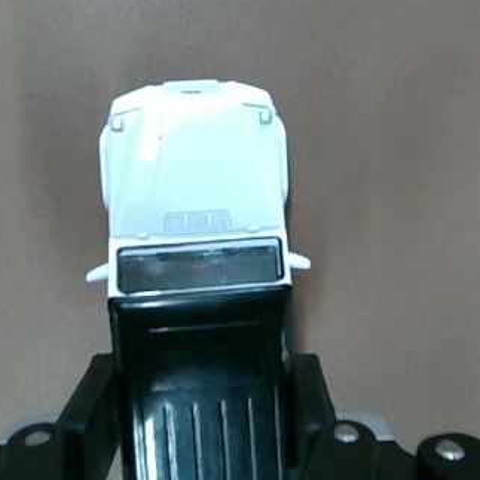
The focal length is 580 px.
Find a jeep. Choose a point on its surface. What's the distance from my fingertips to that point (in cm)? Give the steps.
Where the fingertips would meet: at (207, 384), depth ~ 16.4 cm
Jeep: at (196, 196), depth ~ 14.4 cm
Forward = object depth - fingertip depth = 14.4 - 16.4 = -2.0 cm
Right of the fingertips ~ -0.1 cm
Down from the fingertips ~ -5.5 cm
Straight-line distance = sqrt(forward**2 + right**2 + down**2) = sqrt((-2.0)**2 + (-0.1)**2 + (-5.5)**2) = 5.9 cm
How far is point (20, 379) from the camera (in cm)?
18.1
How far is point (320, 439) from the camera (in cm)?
11.2
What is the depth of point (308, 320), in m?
0.185
